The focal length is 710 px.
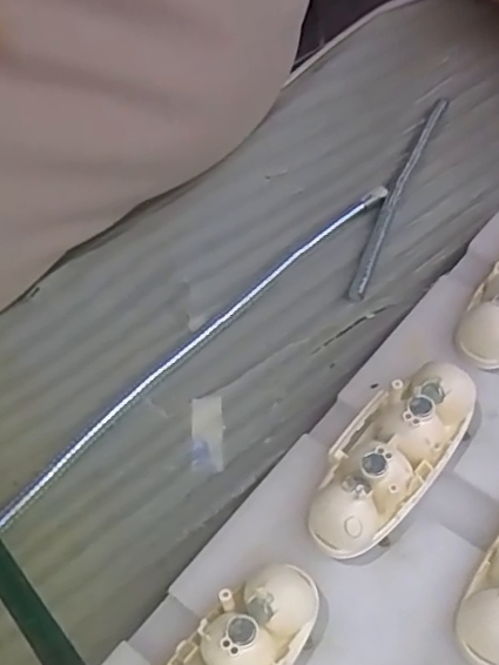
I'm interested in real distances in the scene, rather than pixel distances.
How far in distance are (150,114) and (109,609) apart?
159mm

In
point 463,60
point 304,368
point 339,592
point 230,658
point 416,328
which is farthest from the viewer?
point 463,60

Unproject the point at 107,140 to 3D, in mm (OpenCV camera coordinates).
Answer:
(-46, -62, 242)

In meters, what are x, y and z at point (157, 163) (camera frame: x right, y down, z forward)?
(-0.031, -0.057, 0.255)

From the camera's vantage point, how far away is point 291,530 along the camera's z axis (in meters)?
0.184

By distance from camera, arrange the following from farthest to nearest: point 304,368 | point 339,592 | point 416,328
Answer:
1. point 304,368
2. point 416,328
3. point 339,592

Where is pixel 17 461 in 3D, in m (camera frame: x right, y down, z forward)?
(-0.076, 0.042, 0.233)

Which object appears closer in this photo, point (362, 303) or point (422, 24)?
point (362, 303)

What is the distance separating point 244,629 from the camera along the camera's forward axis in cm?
15.6

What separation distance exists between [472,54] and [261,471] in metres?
0.227

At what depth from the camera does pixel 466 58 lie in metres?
0.332

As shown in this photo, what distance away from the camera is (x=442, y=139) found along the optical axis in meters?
0.300

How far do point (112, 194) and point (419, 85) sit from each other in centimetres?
15.4

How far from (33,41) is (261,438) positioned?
0.438ft

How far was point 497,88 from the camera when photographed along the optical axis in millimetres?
316

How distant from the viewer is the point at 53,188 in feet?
0.784

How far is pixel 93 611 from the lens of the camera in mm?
200

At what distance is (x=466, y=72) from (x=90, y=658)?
0.925ft

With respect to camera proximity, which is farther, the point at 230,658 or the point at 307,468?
the point at 307,468

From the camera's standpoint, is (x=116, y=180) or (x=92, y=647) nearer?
(x=92, y=647)

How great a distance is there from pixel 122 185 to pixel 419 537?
153 millimetres

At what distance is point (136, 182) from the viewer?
254 millimetres

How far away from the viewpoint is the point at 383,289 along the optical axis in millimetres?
257
